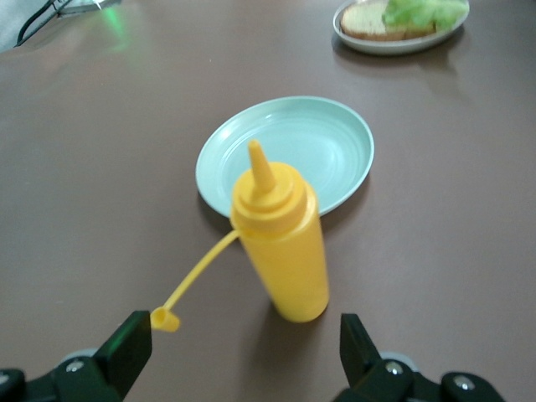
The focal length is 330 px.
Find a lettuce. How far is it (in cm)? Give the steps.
Location: (420, 12)
Edge pixels: (383, 15), (462, 15)
Apparent span = 462 - 383 = 79 px
Actual span ≈ 11.0 cm
Distance = focal length × actual span / apparent span = 330 × 11.0 / 79 = 45.9 cm
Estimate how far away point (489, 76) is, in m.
0.408
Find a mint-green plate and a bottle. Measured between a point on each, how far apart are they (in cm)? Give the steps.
Mint-green plate: pixel (315, 134), depth ≈ 39.4 cm
Bottle: pixel (274, 209), depth ≈ 15.6 cm
Difference in the image plane ≈ 10.1 cm
Depth difference = 39.4 - 15.6 = 23.8 cm
Straight-line distance = √(difference in the image plane² + depth difference²) = √(10.1² + 23.8²) = 25.9 cm
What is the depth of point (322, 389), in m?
0.234
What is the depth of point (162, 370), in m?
0.266
